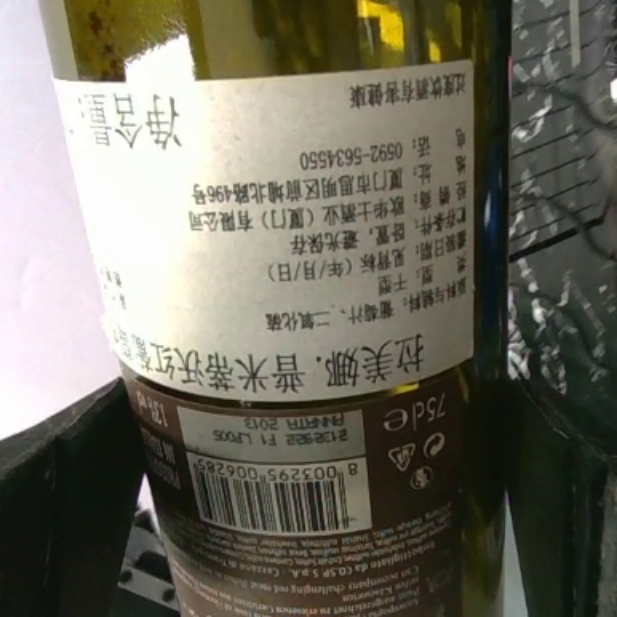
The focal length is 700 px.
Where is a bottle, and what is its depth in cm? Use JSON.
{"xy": [278, 45], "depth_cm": 8.4}
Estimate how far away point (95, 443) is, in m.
0.109
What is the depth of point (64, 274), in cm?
76.1
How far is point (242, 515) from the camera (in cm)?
11.2
